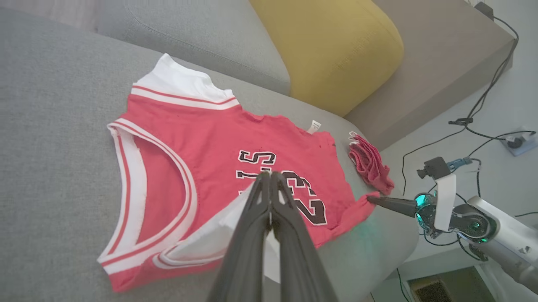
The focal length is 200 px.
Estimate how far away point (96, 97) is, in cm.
23.2
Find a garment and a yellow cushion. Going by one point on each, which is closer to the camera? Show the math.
Garment: pixel (365, 155), depth ≈ 54.0 cm
Yellow cushion: pixel (335, 37), depth ≈ 74.2 cm
Comparison: 54.0 < 74.2
Closer: garment
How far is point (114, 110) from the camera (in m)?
0.24
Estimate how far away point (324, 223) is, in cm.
33.6
